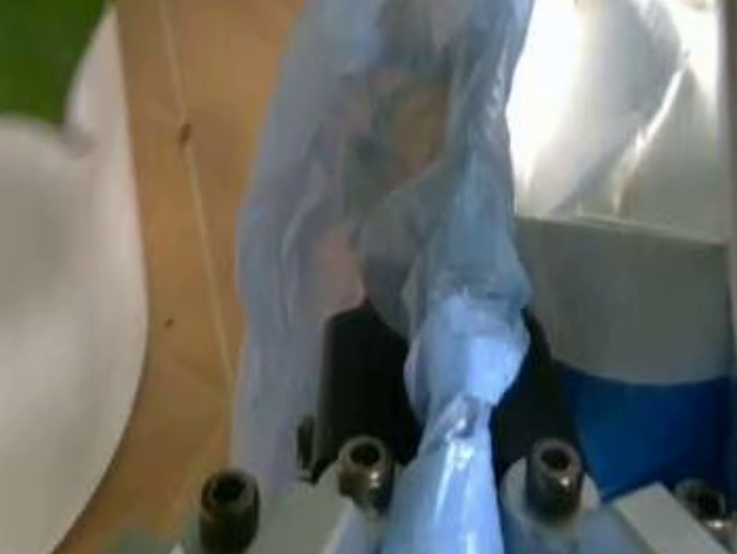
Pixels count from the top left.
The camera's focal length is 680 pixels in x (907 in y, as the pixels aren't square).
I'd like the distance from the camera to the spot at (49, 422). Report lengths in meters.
0.378 m
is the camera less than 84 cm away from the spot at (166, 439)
Yes
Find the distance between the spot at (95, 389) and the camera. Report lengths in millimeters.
410 mm
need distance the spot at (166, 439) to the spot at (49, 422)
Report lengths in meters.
0.093 m
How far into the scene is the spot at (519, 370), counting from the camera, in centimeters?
11.0 cm
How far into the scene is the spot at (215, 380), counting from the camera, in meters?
0.480 m
